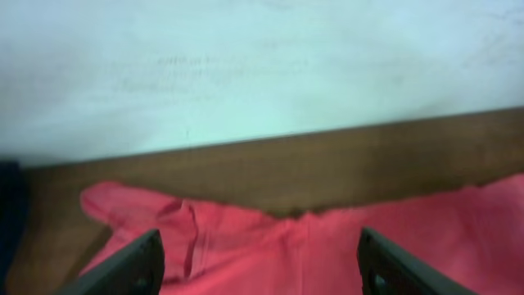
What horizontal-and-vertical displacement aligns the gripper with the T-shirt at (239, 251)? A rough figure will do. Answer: The sideways and vertical offset from the gripper's axis to the T-shirt is 25 millimeters to the left and 154 millimeters down.
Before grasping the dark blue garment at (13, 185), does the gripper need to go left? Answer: Yep.
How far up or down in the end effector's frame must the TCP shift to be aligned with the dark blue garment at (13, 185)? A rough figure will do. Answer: The TCP, moving up or down in gripper coordinates to center on the dark blue garment at (13, 185), needs to go 84 millimeters down.
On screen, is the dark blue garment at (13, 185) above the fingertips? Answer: Yep.
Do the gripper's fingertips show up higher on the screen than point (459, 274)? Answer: Yep.
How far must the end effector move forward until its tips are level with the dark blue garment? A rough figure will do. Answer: The forward offset of the dark blue garment from the gripper's fingertips along the tool axis is 159 millimeters.
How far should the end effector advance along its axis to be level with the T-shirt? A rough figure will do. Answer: Depth-wise, along the approach, the T-shirt lies in front of the fingers by 138 millimeters.
